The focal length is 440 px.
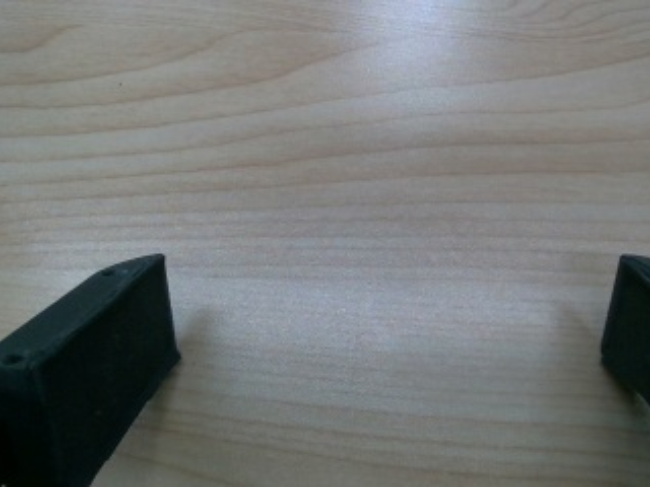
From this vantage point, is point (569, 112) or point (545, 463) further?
point (569, 112)

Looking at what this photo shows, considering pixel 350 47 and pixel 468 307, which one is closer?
pixel 468 307

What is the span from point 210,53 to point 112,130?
39 millimetres

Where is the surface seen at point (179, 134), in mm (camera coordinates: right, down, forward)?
(-41, -31, 127)

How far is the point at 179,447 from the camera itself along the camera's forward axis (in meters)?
0.090

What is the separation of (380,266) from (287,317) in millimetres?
25

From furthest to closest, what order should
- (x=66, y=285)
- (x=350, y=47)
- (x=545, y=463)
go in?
1. (x=350, y=47)
2. (x=66, y=285)
3. (x=545, y=463)

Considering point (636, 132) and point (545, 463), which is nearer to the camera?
point (545, 463)

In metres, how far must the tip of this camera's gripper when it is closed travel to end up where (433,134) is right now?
0.042

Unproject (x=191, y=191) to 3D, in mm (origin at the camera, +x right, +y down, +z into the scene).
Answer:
(-35, -14, 118)

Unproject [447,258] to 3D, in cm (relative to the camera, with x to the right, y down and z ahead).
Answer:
(3.0, 0.4, 10.6)

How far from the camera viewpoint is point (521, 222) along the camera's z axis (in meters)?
0.109

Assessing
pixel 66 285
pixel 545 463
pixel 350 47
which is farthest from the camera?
pixel 350 47

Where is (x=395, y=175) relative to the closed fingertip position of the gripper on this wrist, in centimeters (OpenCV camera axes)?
(0.3, -2.5, 0.6)

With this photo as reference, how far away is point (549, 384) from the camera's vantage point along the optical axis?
0.091 meters

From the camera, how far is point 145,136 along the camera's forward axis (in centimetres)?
12.7

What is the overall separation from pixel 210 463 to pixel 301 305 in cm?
3.7

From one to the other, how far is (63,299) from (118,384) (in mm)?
16

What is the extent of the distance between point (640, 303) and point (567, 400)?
0.030 m

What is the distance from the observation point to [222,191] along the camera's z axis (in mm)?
118

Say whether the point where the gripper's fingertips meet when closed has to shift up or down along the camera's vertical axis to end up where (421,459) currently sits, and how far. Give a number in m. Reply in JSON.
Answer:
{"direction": "down", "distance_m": 0.037}

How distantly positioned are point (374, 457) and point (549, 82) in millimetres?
117

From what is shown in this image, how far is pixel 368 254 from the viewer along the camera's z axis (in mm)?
107

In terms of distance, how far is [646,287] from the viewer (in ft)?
0.225

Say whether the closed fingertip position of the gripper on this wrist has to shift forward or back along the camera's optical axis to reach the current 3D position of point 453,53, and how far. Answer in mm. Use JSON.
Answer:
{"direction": "forward", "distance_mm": 26}

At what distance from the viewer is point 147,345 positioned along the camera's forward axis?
0.077 m

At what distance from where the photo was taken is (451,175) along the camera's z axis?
0.116 m
